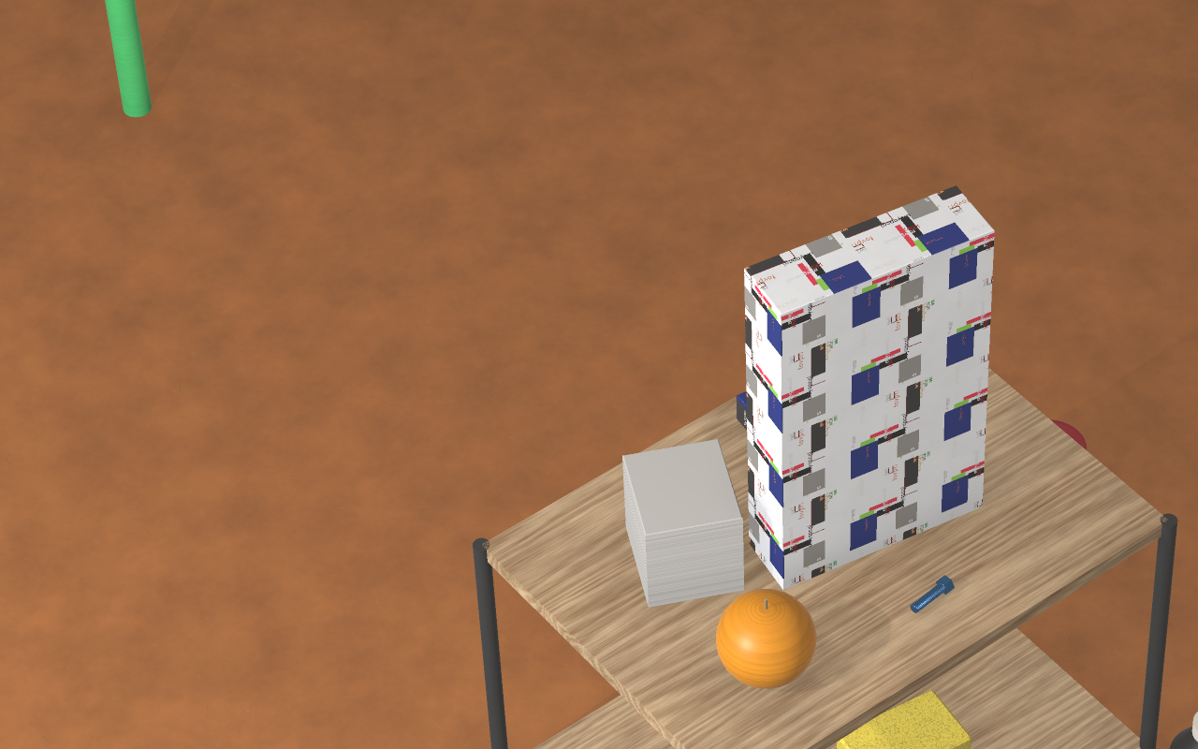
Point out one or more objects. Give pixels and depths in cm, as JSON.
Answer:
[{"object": "bolt", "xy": [933, 594], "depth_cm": 306.7}]

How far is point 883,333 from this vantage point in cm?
294.1

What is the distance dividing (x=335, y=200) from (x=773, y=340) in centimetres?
101.4

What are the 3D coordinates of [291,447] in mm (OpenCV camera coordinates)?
(-276, 65, 3614)

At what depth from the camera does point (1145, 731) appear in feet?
10.828

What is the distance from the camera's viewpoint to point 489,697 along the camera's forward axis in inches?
128.22

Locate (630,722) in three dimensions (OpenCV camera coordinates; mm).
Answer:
(26, 290, 3360)

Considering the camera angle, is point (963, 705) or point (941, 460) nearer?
point (941, 460)

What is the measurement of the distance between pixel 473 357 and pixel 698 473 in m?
0.656

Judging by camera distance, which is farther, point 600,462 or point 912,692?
point 600,462

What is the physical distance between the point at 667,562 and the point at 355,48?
1.090m

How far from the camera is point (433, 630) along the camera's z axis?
136.11 inches

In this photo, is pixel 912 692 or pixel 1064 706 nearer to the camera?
pixel 912 692

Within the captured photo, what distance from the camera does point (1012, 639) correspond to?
3.406 metres

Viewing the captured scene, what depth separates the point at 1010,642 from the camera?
3.404 meters

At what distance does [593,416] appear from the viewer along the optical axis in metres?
3.626

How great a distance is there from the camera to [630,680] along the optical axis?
303.2 centimetres

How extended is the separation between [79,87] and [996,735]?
120.0cm
